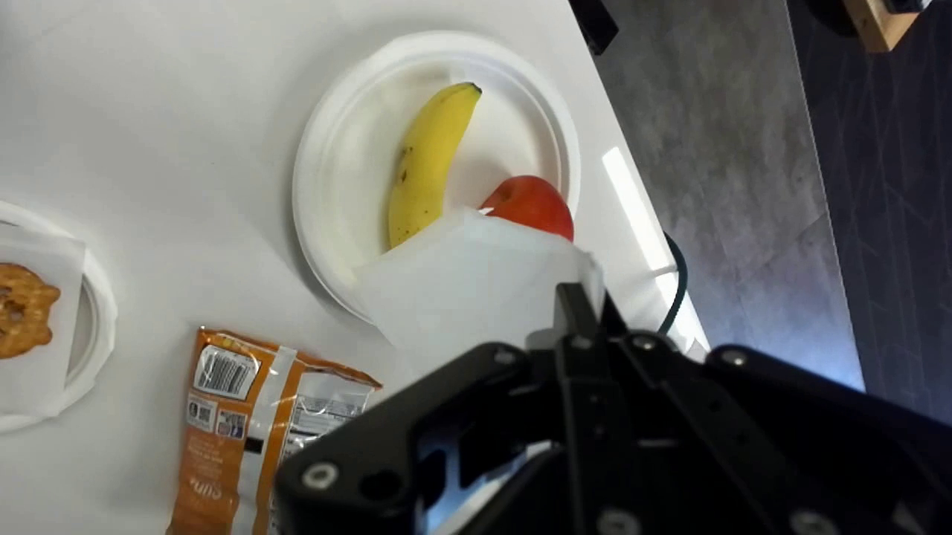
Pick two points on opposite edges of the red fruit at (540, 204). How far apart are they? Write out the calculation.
Actual span ≈ 5.9 cm
Opposite edges: (494, 190), (569, 213)
Apparent span = √((569 - 494)² + (213 - 190)²) = 78 px
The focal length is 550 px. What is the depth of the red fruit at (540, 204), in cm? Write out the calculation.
Depth = focal length × actual span / apparent span = 550 × 5.9 / 78 = 41.6 cm
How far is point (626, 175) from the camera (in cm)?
48.5
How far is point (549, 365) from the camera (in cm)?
12.6
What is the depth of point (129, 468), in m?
0.394
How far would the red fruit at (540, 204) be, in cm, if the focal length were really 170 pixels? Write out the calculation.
Depth = focal length × actual span / apparent span = 170 × 5.9 / 78 = 12.9 cm
